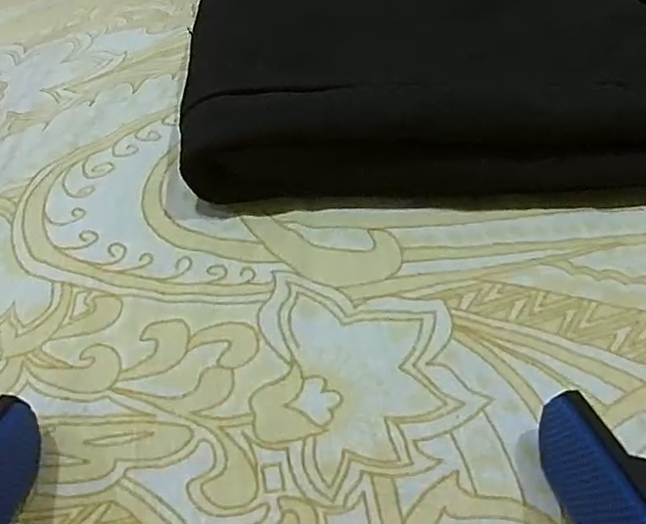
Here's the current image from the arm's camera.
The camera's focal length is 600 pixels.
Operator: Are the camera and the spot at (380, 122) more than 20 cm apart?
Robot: no
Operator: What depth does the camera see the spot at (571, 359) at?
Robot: 13.4 cm
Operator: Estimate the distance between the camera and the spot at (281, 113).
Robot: 16.5 cm
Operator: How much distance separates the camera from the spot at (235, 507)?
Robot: 10.6 cm
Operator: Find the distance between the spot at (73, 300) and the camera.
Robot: 14.3 cm
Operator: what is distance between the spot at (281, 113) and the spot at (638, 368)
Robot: 11.6 cm
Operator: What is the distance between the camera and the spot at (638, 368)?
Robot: 13.0 cm
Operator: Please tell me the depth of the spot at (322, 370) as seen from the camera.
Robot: 13.1 cm
